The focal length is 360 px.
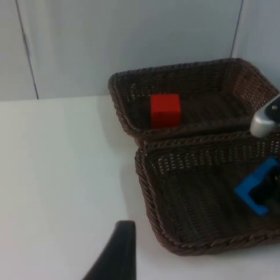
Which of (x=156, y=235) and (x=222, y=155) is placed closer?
(x=156, y=235)

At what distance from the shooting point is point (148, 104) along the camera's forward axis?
2.329 ft

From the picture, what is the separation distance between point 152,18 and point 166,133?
0.768ft

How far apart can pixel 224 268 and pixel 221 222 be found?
0.062 metres

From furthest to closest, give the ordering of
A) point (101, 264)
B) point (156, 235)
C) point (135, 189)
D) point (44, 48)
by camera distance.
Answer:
point (44, 48)
point (135, 189)
point (156, 235)
point (101, 264)

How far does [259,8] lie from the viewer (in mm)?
679

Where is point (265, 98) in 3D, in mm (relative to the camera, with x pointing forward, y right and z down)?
(666, 230, -75)

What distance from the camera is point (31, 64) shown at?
685 mm

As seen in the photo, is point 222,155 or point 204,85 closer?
point 222,155

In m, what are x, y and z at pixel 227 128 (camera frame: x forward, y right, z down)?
(0.585, 0.141, -0.019)

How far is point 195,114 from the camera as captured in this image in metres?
0.689

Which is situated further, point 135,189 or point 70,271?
point 135,189

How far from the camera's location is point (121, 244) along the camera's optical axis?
3.70 inches

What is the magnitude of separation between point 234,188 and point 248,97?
227mm

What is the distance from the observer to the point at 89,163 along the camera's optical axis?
1.983 ft

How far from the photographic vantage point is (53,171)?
23.16 inches

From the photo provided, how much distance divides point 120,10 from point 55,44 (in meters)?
0.135

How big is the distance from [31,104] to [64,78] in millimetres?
87

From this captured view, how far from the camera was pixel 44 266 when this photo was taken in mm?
462

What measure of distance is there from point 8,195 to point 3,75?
261 mm

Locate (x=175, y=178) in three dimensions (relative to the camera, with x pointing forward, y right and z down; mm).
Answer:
(562, 56, 61)

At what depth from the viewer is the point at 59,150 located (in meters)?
0.626

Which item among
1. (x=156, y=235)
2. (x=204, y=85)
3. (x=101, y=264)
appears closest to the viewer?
(x=101, y=264)
